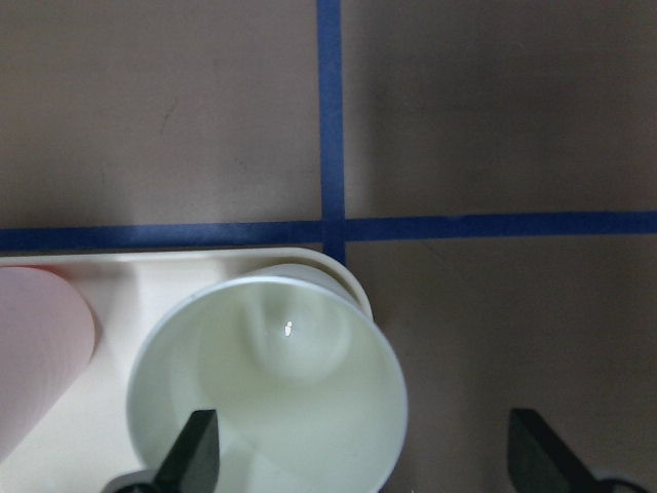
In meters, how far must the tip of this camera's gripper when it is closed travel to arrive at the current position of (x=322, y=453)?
0.021

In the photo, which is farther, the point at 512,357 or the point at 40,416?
the point at 512,357

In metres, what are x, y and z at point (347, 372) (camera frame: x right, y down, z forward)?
(0.007, 0.053, 0.202)

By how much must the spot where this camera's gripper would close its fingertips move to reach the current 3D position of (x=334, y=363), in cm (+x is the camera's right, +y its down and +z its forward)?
(-1.1, -0.6, 5.3)

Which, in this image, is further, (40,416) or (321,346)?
(321,346)

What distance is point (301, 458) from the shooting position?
166mm

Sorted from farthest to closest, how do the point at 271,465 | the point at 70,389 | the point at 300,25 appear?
1. the point at 70,389
2. the point at 300,25
3. the point at 271,465

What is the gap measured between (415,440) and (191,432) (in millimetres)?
126

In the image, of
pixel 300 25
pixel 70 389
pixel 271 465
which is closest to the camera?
pixel 271 465

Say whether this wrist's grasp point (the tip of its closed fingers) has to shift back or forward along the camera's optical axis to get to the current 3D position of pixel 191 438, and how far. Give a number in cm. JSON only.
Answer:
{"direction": "back", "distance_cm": 3.4}

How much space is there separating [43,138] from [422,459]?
0.221m

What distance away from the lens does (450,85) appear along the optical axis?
199 mm

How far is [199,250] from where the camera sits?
0.689 feet

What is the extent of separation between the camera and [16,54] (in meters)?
0.198

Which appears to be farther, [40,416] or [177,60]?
[177,60]

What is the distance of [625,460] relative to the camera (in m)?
0.221

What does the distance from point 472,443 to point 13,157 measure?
241 millimetres

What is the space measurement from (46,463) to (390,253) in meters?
0.188

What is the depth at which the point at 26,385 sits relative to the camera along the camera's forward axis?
0.497 ft

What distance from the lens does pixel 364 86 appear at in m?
0.199

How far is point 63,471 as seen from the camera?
0.223m

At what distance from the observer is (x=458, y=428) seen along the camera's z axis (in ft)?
0.721

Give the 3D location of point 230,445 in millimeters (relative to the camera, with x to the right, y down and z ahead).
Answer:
(-36, 70, 170)

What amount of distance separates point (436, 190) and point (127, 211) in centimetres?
13.4

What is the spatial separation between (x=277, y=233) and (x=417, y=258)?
6.2 centimetres

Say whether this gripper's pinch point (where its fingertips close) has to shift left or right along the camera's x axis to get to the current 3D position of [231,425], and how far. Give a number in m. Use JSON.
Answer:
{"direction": "left", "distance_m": 0.050}

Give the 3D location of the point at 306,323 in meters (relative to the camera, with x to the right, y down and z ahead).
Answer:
(-0.011, 0.033, 0.211)
